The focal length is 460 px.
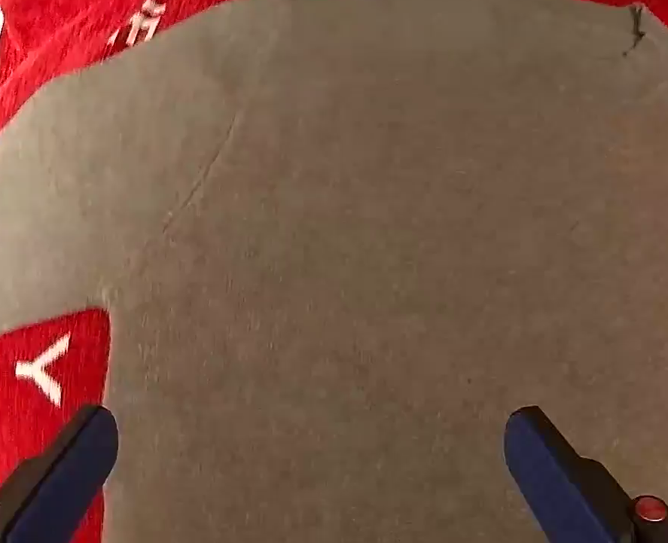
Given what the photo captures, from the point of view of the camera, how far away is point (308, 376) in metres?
0.161

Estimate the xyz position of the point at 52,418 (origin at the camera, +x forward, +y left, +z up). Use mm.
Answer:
(175, 127, -67)

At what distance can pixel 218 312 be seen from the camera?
0.551ft

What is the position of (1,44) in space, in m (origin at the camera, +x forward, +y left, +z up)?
(0.277, 0.272, 0.190)

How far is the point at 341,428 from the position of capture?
156mm

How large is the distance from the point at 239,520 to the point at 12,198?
0.658ft

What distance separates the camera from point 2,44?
0.910 feet

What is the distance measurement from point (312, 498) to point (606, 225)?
157mm

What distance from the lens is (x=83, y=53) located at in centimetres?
24.0

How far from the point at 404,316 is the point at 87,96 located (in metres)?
0.195

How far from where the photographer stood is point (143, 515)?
0.499 feet

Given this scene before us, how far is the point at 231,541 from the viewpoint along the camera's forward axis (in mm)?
148

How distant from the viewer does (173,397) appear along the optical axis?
162mm

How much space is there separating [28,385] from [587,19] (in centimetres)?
34.4

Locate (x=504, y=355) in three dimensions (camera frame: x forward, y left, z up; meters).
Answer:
(0.158, -0.062, -0.030)

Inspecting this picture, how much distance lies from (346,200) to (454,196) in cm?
4.3

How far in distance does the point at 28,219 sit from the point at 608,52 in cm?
31.8

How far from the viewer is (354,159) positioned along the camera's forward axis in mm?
182
